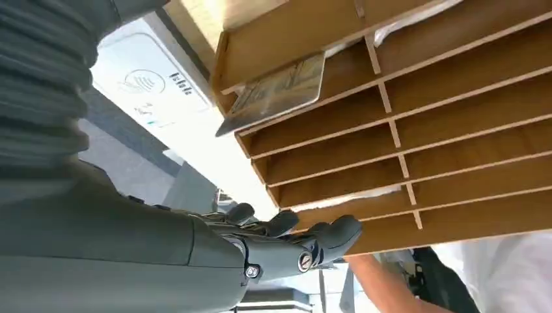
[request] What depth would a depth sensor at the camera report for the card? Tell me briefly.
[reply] Around 14.7 centimeters.
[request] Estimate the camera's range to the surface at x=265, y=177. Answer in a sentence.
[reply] It's 22.3 centimeters away.
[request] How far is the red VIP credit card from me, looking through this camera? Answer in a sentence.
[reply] I can't tell, because I don't see any red VIP credit card.
